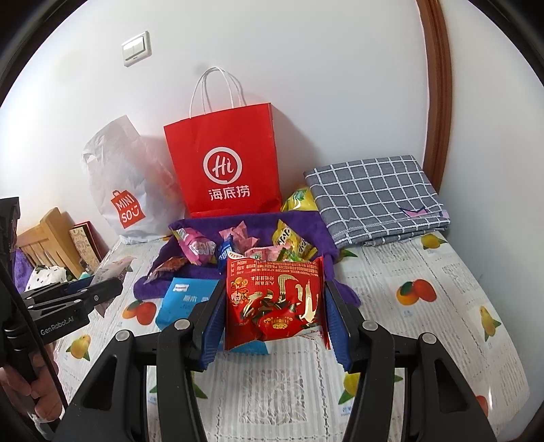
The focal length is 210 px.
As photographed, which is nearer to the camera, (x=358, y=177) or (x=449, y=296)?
(x=449, y=296)

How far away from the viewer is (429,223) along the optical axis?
0.38 m

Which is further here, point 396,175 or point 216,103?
point 396,175

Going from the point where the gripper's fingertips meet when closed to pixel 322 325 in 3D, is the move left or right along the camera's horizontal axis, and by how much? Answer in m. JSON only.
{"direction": "right", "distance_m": 0.022}

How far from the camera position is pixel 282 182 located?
0.55 m

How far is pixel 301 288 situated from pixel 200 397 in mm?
225

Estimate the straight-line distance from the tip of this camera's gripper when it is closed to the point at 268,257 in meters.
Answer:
0.22

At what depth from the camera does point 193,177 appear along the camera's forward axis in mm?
426

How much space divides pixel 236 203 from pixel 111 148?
320 mm

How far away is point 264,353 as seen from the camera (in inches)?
9.38

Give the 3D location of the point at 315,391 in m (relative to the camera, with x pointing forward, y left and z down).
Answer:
(0.191, -0.046, 0.188)

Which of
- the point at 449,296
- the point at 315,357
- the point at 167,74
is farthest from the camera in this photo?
the point at 167,74

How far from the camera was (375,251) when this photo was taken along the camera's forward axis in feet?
1.24

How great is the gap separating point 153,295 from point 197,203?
23.5 cm

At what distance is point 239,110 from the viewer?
349mm

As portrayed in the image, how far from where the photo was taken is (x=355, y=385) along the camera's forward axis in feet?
0.61

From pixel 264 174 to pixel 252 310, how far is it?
1.206 feet

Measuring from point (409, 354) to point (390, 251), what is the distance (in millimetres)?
359

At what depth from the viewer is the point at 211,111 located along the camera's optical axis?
0.43m

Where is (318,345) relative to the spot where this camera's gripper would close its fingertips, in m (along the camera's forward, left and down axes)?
(0.114, -0.054, 0.114)

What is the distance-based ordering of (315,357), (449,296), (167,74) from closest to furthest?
(315,357) → (449,296) → (167,74)

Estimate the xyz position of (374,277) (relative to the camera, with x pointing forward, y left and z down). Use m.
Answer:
(0.325, -0.167, 0.079)

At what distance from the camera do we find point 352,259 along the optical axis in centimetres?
36.5

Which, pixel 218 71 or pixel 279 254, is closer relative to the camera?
pixel 279 254

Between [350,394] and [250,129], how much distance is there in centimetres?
45.4

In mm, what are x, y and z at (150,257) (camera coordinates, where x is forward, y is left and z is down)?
(428, 296, 63)

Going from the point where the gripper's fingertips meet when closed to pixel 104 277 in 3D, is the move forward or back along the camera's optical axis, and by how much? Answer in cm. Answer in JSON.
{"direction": "forward", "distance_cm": 3.3}
